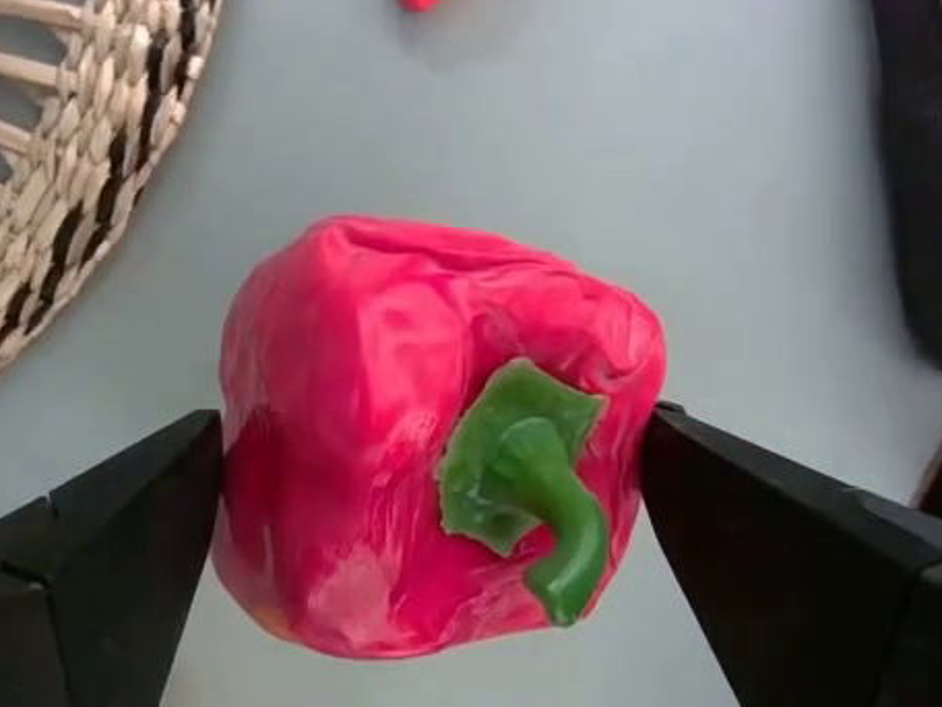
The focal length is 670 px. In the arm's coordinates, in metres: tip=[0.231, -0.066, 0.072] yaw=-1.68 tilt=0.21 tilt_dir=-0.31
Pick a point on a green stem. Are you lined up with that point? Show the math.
Green stem: at (531, 470)
Spot straight below the gripper: (447, 444)
Offset right in the image ≈ 0.008 m
Offset up in the image ≈ 0.003 m
Image right, in the arm's axes = (cos(yaw), sin(yaw)) = (cos(-1.68), sin(-1.68)) = (-0.109, -0.994)
Image up, in the arm's axes = (-sin(yaw), cos(yaw)) = (0.994, -0.109)
Move = offset right × image right + offset up × image up = 0.008 × (-0.109, -0.994) + 0.003 × (0.994, -0.109) = (0.002, -0.008) m
Target = tip + move = (0.231, -0.066) + (0.002, -0.008) = (0.233, -0.074) m
Distance to move = √(0.002² + (-0.008)²) = 0.008 m
Lined up (within 0.02 m)? 0.008 < 0.02, so yes
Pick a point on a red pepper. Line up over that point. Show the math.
Red pepper: at (428, 459)
Spot straight below the gripper: (447, 444)
Offset right in the image ≈ -0.006 m
Offset up in the image ≈ 0.005 m (measured parallel to the ground, though from here the point appears below the landing spot)
Image right, in the arm's axes = (cos(yaw), sin(yaw)) = (cos(-1.68), sin(-1.68)) = (-0.109, -0.994)
Image up, in the arm's axes = (-sin(yaw), cos(yaw)) = (0.994, -0.109)
Move = offset right × image right + offset up × image up = -0.006 × (-0.109, -0.994) + 0.005 × (0.994, -0.109) = (0.006, 0.005) m
Target = tip + move = (0.231, -0.066) + (0.006, 0.005) = (0.237, -0.061) m
Distance to move = √(0.006² + 0.005²) = 0.008 m
Lined up already (within 0.02 m)? 0.008 < 0.02, so yes
